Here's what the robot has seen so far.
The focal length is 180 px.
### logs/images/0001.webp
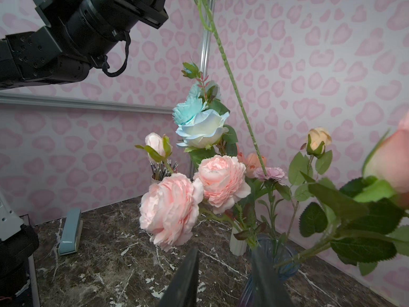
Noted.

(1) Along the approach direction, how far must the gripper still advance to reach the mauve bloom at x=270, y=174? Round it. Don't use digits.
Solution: twenty-seven centimetres
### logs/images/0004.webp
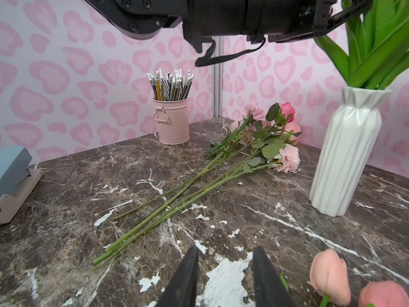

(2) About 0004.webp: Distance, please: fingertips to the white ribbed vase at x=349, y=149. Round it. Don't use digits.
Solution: twenty-three centimetres
